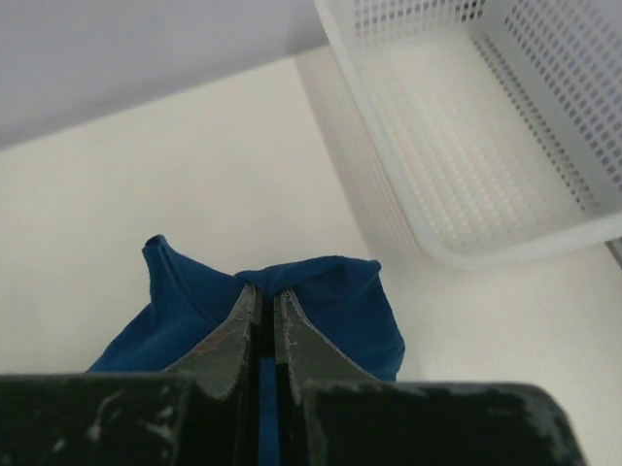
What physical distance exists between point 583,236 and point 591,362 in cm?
13.6

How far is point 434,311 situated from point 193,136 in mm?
352

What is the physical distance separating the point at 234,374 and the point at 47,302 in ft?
1.541

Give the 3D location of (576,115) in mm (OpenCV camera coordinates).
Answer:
(284, -126, 467)

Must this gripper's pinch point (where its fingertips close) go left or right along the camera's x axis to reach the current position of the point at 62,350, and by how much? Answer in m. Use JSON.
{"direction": "left", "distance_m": 0.249}

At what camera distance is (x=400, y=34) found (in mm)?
537

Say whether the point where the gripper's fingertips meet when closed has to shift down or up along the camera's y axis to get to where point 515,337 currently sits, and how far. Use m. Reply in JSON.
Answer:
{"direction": "down", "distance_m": 0.077}

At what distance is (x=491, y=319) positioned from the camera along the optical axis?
41.4cm

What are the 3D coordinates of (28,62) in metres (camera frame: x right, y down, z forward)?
(-0.318, -0.192, 0.449)

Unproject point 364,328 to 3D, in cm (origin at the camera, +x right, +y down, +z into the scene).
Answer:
(2.1, 3.8, 17.0)

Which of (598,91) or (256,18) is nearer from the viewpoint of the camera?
(598,91)

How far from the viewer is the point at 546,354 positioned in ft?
1.312

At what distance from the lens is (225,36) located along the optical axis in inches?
20.00

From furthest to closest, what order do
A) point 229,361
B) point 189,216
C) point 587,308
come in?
point 189,216
point 587,308
point 229,361

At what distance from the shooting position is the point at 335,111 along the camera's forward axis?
1.725ft

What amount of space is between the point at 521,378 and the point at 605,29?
1.128ft

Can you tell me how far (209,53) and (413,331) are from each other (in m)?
0.408

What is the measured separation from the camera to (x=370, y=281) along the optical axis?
0.171m

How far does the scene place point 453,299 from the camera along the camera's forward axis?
1.387 ft

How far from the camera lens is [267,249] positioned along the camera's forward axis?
456 mm

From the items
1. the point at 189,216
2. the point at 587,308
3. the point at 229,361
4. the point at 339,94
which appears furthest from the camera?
the point at 339,94

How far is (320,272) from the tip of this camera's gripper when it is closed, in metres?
0.021

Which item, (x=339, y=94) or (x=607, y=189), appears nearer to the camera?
(x=607, y=189)

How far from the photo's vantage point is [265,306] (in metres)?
0.123

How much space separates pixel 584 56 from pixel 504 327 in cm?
29.1

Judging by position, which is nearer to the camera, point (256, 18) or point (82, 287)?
point (82, 287)

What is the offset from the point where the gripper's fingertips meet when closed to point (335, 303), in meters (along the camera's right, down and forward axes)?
(0.024, 0.006, 0.016)
